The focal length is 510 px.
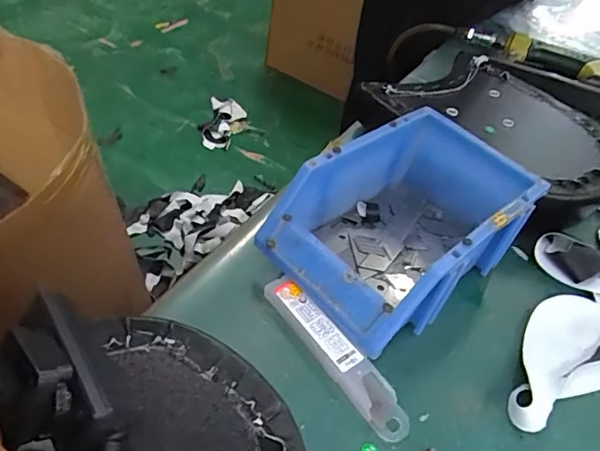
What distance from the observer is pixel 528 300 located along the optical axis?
0.392m

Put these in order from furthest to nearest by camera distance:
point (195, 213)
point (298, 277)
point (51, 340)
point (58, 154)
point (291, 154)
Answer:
point (291, 154) → point (195, 213) → point (58, 154) → point (298, 277) → point (51, 340)

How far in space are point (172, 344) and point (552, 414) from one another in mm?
245

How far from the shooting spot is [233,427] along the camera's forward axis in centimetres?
24.6

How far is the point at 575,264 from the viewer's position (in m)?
0.412

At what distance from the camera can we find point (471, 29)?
25.97 inches

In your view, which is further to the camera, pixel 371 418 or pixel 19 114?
pixel 19 114

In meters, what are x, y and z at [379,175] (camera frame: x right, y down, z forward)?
(0.067, -0.042, 0.430)

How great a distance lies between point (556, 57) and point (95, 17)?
2002 millimetres

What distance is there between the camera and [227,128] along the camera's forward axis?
1.656 m

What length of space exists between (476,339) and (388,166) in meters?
0.157

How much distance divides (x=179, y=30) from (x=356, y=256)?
2022 millimetres

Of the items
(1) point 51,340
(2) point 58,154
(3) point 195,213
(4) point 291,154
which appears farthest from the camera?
(4) point 291,154

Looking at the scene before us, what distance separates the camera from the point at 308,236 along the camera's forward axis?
349 mm

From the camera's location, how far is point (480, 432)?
1.040 feet

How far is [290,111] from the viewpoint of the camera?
1784 millimetres

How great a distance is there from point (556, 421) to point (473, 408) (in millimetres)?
54

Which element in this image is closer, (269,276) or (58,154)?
(269,276)

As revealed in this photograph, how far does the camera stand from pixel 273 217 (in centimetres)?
36.1

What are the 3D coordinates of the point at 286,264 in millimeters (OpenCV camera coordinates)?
(-9, 26, 347)

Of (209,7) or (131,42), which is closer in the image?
(131,42)

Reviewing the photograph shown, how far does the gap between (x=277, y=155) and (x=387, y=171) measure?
1203mm

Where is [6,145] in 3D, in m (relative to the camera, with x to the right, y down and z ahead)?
(-0.627, -0.171, 1.094)
